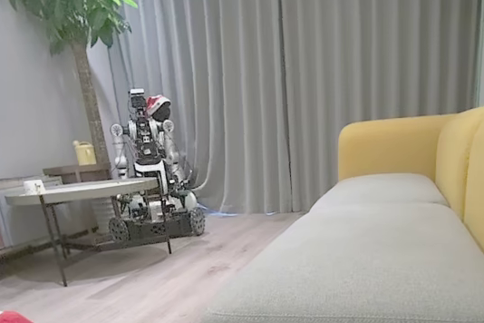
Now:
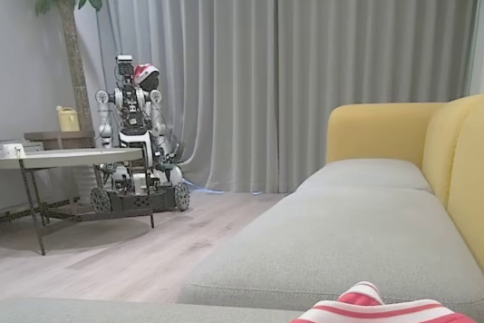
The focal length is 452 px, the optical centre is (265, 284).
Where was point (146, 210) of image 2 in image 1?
[163, 236]
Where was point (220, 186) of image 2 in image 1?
[234, 209]
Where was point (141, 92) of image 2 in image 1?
[154, 123]
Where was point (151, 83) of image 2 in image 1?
[163, 114]
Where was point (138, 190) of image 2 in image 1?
[154, 218]
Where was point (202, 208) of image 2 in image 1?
[218, 231]
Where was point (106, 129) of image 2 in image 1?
[121, 160]
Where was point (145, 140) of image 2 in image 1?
[159, 168]
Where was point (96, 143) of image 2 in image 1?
[112, 175]
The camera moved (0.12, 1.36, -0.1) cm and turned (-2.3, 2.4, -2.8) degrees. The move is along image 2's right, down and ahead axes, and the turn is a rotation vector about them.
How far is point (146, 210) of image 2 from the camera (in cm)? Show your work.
Same point in image 1: (163, 236)
Lens distortion: small
Corrected for the turn = (163, 236) rotated by (2.3, -2.4, 2.8) degrees = (145, 211)
Shift in x = 145 − 146 = -1 px, too small to triangulate
Estimated depth ≈ 263.7 cm
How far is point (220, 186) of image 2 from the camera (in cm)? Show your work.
Same point in image 1: (234, 209)
Lens distortion: small
Corrected for the turn = (234, 209) rotated by (2.3, -2.4, 2.8) degrees = (219, 188)
Shift in y = 188 − 186 = 2 px, too small to triangulate
Estimated depth ≈ 364.4 cm
